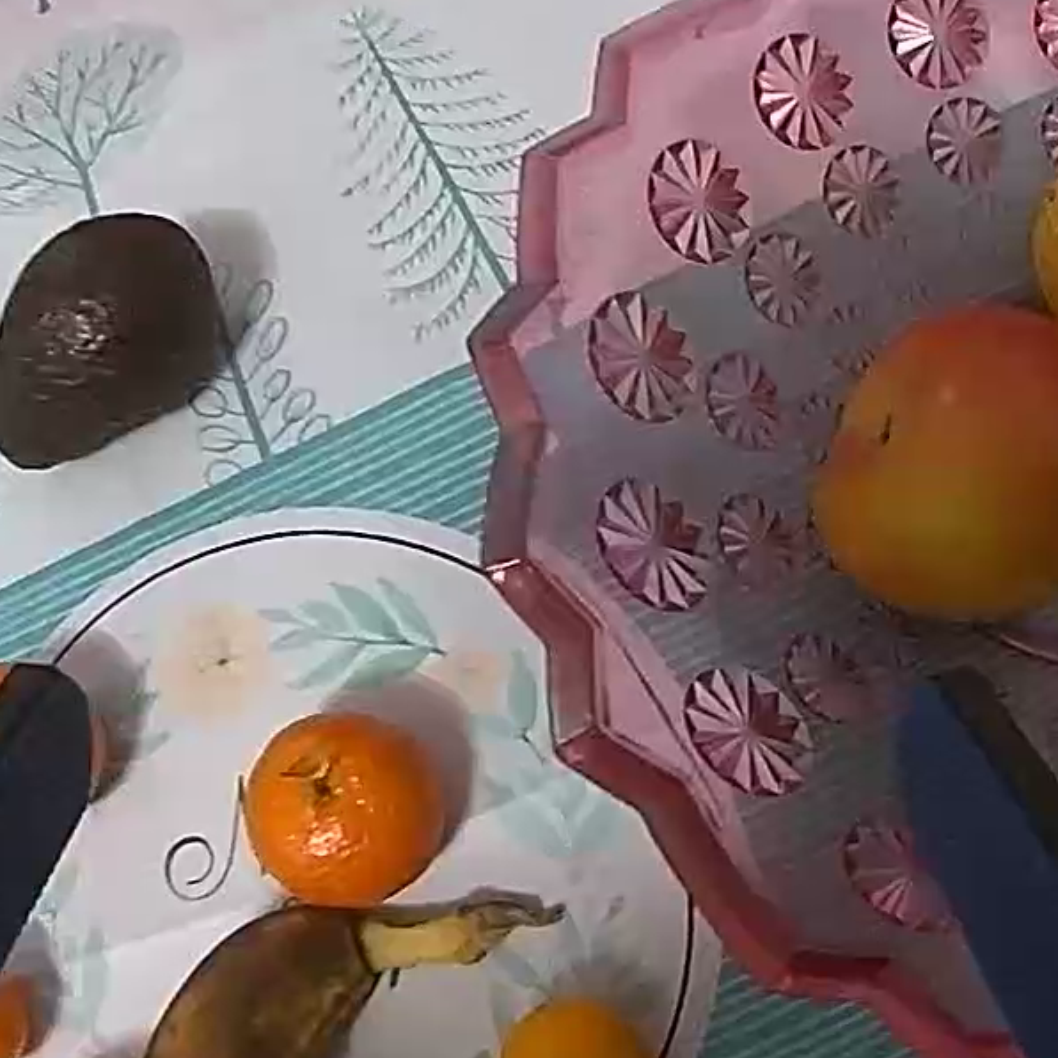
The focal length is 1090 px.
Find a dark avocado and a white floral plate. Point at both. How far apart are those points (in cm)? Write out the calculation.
Dark avocado: pixel (107, 339), depth ≈ 27.8 cm
White floral plate: pixel (244, 627), depth ≈ 27.7 cm
Offset in the image plane ≈ 8.4 cm
Depth offset = 27.8 − 27.7 = 0.1 cm
Straight-line distance = √(offset in the image plane² + depth offset²) = √(8.4² + 0.1²) = 8.4 cm
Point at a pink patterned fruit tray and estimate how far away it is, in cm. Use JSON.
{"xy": [817, 155], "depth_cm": 26.0}
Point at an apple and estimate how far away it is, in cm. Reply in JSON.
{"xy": [964, 483], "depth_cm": 19.4}
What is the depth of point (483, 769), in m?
0.248
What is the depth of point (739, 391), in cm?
24.6
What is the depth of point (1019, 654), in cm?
22.6
